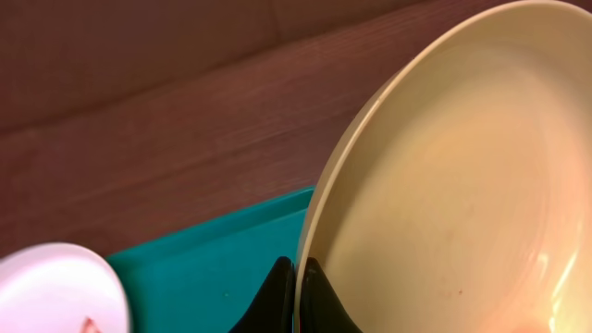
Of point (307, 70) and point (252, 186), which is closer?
point (252, 186)

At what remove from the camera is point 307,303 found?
67 millimetres

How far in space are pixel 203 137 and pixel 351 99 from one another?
0.19 m

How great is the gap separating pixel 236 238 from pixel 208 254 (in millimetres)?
31

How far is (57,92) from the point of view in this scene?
0.41 meters

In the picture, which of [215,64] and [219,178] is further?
[215,64]

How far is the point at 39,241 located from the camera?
34.1 centimetres

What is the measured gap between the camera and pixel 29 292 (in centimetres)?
29.2

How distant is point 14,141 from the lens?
0.45 meters

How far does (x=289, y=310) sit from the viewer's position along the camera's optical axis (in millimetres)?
70

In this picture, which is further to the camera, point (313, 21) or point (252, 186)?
point (313, 21)

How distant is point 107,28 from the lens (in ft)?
1.17

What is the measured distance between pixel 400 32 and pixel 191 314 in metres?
0.43

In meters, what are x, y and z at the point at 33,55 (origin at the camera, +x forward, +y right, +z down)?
(0.360, -0.320, -0.136)

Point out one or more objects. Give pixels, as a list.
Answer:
- pale yellow-green plate [462, 185]

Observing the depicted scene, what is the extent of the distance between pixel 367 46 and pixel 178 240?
13.53 inches

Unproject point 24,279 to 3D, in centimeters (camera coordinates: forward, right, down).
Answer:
(29.4, -27.0, 11.1)

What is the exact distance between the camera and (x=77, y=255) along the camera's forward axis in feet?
0.93
